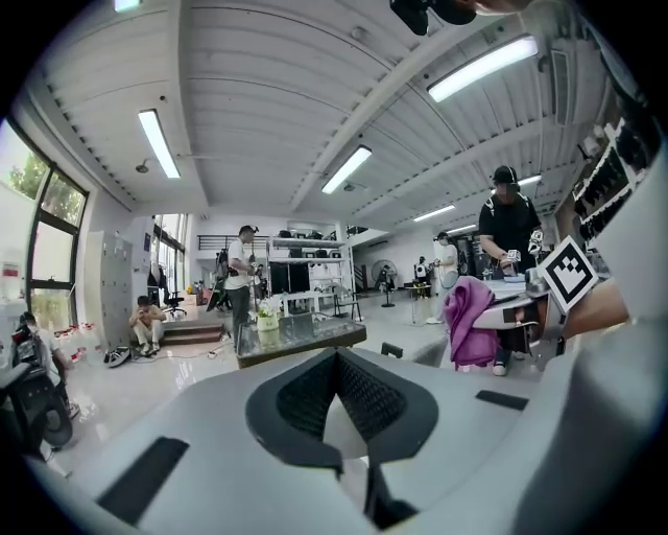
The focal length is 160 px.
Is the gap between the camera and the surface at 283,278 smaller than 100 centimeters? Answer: no
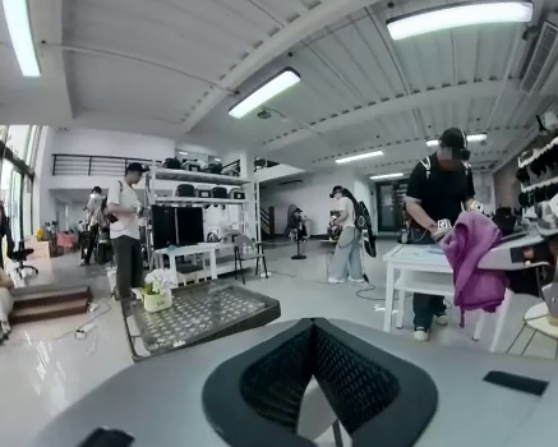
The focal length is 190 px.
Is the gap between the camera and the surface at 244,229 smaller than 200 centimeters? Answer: no
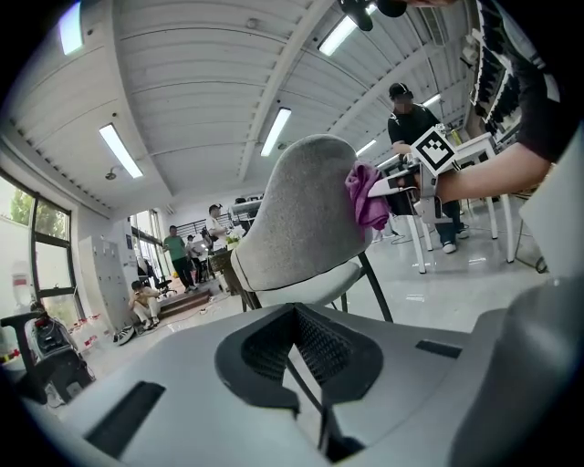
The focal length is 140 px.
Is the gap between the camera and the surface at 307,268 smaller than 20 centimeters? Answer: no
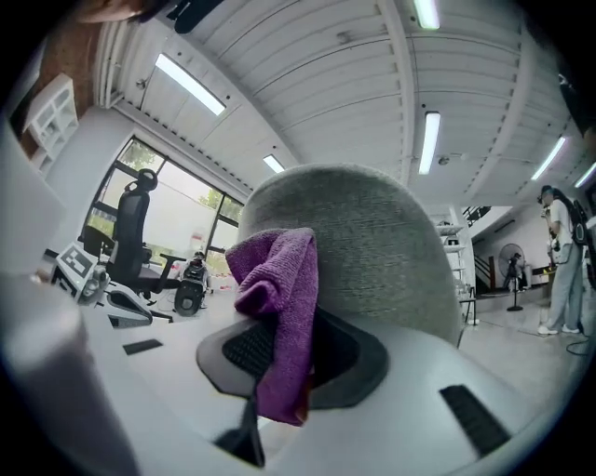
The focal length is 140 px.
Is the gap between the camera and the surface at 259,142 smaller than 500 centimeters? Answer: yes
